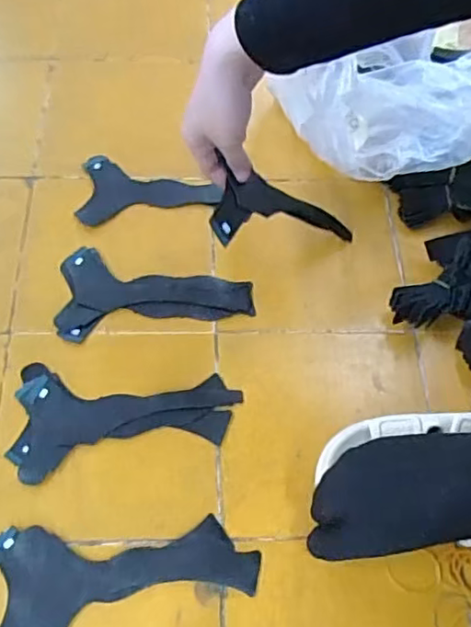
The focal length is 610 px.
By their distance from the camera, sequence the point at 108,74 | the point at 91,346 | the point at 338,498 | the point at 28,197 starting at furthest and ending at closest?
1. the point at 108,74
2. the point at 28,197
3. the point at 91,346
4. the point at 338,498

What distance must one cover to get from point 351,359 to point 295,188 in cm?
21.8

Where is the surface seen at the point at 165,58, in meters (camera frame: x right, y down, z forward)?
(-0.089, -0.322, 0.792)

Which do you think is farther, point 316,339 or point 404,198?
point 404,198

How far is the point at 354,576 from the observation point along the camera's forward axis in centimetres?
49.5

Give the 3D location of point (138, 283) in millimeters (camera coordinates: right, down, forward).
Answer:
(-97, -29, 618)

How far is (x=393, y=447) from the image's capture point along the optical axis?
493mm

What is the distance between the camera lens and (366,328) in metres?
0.616

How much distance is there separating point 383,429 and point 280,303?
17.9cm

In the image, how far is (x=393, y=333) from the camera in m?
0.616

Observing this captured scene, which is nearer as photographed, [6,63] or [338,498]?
[338,498]

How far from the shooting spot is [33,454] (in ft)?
1.723

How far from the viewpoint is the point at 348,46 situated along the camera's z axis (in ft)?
1.425

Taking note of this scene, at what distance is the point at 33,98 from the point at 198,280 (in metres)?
0.322

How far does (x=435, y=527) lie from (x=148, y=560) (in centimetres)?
22.8

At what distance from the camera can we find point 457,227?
66.6 centimetres

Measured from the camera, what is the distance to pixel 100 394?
1.833 ft

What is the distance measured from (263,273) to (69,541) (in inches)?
12.63

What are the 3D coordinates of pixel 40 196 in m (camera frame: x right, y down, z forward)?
(-0.212, -0.126, 0.674)

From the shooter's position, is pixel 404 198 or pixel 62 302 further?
pixel 404 198

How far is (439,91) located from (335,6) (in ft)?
0.702

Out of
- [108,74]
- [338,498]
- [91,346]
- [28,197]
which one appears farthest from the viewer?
[108,74]

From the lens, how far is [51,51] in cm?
78.4
